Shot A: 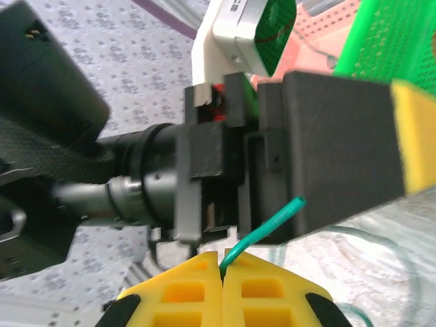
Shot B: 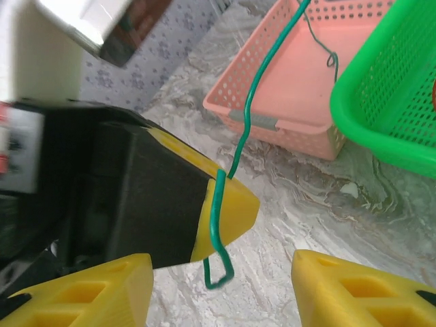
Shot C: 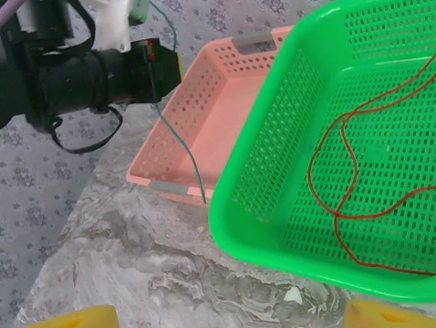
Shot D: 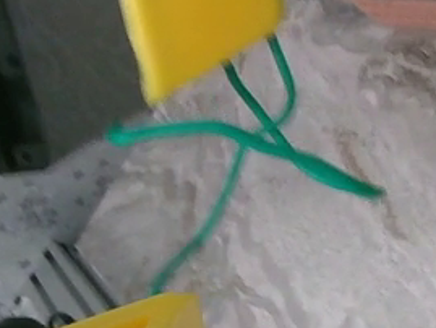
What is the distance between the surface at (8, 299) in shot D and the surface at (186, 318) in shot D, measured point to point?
roughly 30.1 inches
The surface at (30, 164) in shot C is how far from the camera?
roughly 29.6 inches
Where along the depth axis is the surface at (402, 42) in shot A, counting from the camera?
roughly 13.8 inches
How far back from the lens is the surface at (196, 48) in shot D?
roughly 5.9 inches
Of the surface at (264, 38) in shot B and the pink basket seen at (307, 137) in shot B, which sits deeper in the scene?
the surface at (264, 38) in shot B
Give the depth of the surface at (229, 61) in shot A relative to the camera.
roughly 5.9 inches
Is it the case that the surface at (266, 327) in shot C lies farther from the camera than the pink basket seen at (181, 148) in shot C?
no
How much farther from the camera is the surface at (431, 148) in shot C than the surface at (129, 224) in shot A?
9.7 inches
